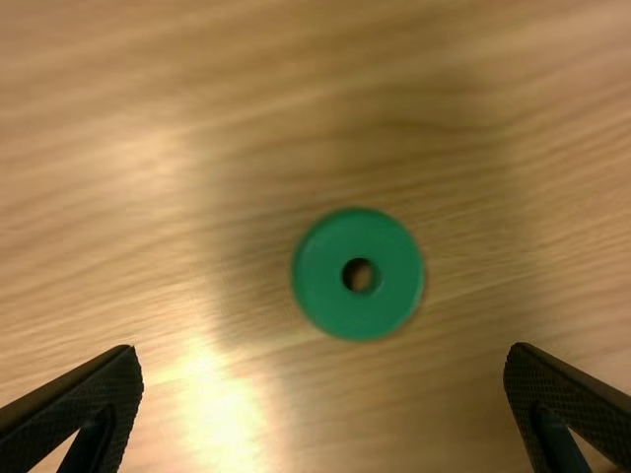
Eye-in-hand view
Prompt: Depth estimate for pixel (425, 381), please.
Response: 17.9 cm

Prompt: How far away from the viewer does pixel (137, 16) sit?
Response: 17.4 cm

Prompt: For this image, determine the depth of pixel (24, 153).
Response: 17.0 cm

Prompt: quick q: pixel (582, 405) under 3 cm from the cam?
Response: no

Prompt: Need depth of pixel (294, 235) from the camera.
Response: 17.7 cm

Prompt: Tell me if pixel (532, 340) is beyond 31 cm from the camera.
Response: no

Prompt: Tell me how far into the scene pixel (369, 292) sits, measured from the camera.
Response: 16.1 cm

Prompt: Based on this photo, what's the distance between pixel (532, 340) and pixel (294, 235)?
Response: 12.4 cm

